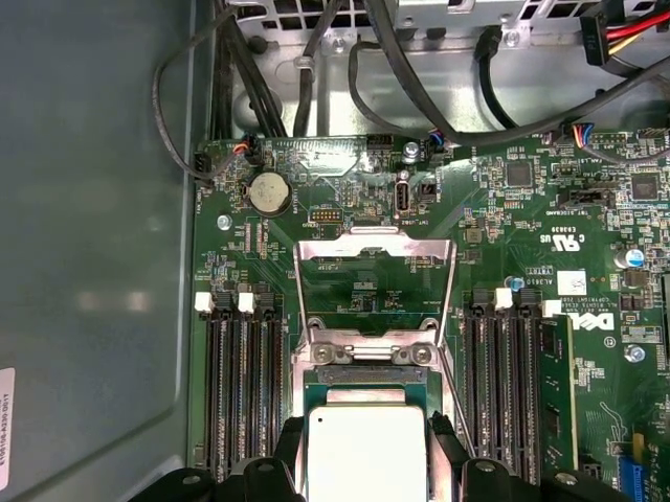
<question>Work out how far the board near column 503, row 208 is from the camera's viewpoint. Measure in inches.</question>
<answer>About 7.9 in</answer>
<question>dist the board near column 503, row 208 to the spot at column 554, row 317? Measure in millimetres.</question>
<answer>About 57 mm</answer>
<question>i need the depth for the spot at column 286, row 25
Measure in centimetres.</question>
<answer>About 22.0 cm</answer>
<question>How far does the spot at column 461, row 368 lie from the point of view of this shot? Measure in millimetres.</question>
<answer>About 193 mm</answer>
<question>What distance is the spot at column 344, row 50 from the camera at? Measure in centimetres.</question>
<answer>About 22.8 cm</answer>
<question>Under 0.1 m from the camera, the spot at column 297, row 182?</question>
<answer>No</answer>
